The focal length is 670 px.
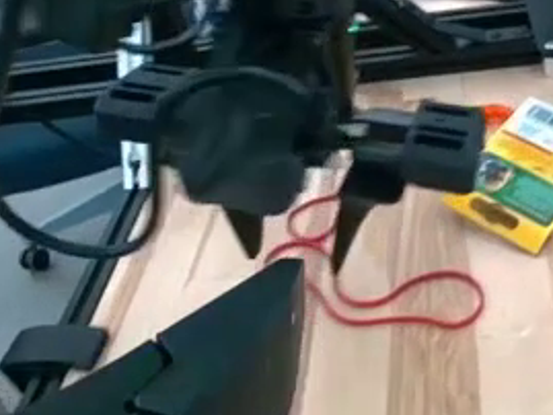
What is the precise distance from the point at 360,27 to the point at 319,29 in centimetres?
32.2

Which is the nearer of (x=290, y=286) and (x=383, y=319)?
(x=290, y=286)

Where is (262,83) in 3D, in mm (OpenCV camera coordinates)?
(-5, -48, 257)

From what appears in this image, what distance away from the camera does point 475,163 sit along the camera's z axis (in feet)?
0.896

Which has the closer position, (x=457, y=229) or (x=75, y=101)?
(x=457, y=229)

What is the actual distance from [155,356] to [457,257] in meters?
0.336

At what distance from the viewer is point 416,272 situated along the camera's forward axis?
1.276 feet

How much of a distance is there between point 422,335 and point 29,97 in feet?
1.464

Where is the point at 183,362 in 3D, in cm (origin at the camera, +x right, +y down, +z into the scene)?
(-0.9, 1.6, 7.2)

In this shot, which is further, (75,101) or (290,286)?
(75,101)

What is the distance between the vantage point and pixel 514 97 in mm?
482

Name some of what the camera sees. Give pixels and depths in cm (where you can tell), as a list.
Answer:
- loose crayon box (531, 169): 40.1 cm
- red band (397, 292)

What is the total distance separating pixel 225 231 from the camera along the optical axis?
18.14 inches

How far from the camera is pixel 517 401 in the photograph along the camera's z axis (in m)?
0.313

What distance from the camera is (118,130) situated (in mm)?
323

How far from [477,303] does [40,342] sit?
0.254 metres

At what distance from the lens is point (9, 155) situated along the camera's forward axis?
4.095 ft

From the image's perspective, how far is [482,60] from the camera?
1.692 feet
